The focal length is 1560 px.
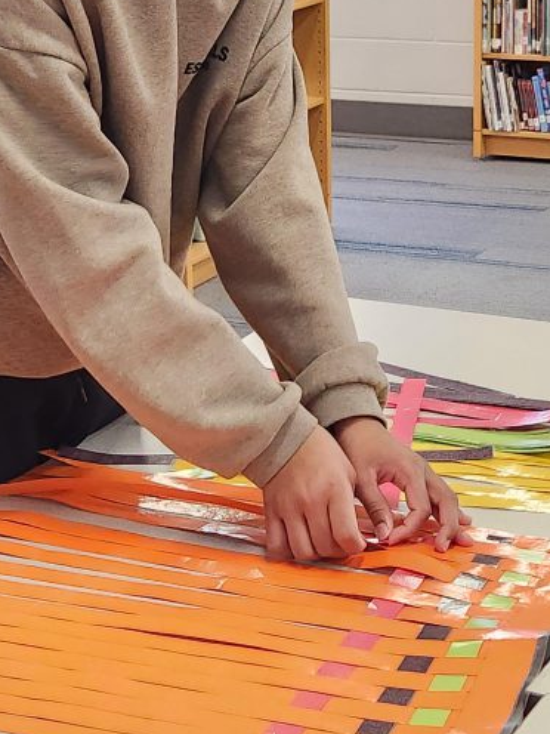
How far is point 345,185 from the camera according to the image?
19.5 ft

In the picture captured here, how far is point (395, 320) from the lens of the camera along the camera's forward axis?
6.61ft

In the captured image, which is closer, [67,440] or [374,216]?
[67,440]

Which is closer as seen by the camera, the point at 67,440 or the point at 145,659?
the point at 145,659

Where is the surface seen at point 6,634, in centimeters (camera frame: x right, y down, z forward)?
(-21, 21, 125)

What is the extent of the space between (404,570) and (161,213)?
0.40 m

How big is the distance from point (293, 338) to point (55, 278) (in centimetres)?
32

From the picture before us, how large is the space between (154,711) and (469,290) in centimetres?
358

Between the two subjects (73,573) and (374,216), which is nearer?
(73,573)

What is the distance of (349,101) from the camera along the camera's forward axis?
6878 millimetres

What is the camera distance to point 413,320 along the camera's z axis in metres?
2.02

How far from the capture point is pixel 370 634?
1.24 meters

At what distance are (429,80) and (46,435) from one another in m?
5.26

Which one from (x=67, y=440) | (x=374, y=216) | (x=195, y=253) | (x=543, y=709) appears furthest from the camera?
(x=374, y=216)

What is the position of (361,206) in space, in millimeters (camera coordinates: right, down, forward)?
(315, -584, 5641)

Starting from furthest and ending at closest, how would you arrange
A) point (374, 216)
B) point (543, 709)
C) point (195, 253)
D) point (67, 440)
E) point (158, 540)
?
point (374, 216)
point (195, 253)
point (67, 440)
point (158, 540)
point (543, 709)

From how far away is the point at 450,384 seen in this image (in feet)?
5.83

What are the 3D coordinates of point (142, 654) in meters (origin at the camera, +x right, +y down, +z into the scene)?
(-0.10, 0.22, 1.22)

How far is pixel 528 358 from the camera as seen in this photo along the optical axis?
1.88 m

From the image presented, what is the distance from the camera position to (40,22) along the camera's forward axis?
125cm

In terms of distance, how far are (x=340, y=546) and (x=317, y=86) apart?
367 centimetres

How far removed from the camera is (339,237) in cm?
525

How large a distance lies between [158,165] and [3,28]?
220mm
